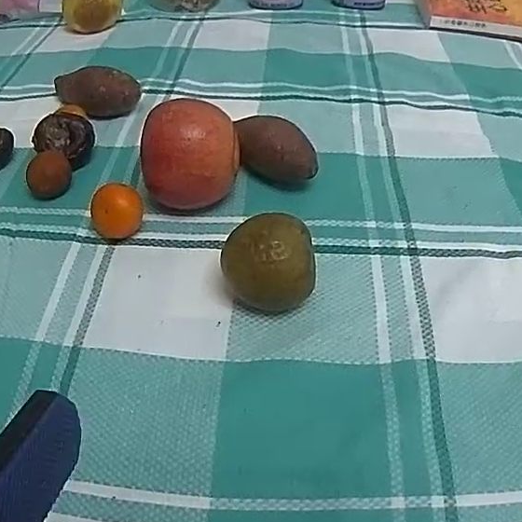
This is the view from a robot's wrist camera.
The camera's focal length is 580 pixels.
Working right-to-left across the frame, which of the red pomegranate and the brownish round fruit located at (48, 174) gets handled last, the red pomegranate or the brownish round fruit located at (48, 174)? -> The brownish round fruit.
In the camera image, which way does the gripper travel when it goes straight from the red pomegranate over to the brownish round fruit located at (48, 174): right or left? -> Left.
